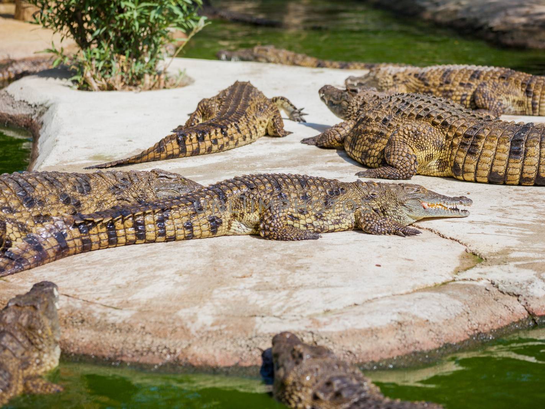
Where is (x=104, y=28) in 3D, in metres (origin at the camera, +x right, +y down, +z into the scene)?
(-2.32, -2.43, 9.51)

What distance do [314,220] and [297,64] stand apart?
903 centimetres

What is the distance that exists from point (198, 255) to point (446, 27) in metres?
15.4

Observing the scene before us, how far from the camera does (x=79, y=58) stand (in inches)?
430

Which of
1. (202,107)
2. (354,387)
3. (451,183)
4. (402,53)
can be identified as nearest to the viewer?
(354,387)

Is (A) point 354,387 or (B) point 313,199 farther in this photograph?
(B) point 313,199

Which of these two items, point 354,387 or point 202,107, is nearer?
point 354,387

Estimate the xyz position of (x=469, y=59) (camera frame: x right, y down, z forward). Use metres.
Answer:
(4.00, -2.93, 13.84)

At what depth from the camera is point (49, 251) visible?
4.69m

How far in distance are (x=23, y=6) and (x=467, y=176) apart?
42.5 feet

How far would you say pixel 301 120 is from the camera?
8.93 metres

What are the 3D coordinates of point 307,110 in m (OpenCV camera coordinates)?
(0.48, -1.29, 9.37)

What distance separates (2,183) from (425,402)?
3.59 metres

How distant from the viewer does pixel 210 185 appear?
581cm

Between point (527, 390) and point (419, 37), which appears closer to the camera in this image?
point (527, 390)

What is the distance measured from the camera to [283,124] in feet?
27.0

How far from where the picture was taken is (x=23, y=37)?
1499cm

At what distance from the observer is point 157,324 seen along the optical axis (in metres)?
3.97

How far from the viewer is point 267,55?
14354 millimetres

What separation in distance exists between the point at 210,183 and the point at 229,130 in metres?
1.36

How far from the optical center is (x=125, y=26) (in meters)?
9.65

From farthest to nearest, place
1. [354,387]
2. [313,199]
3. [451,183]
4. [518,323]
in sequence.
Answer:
[451,183] → [313,199] → [518,323] → [354,387]

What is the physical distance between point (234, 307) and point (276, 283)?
1.23 feet
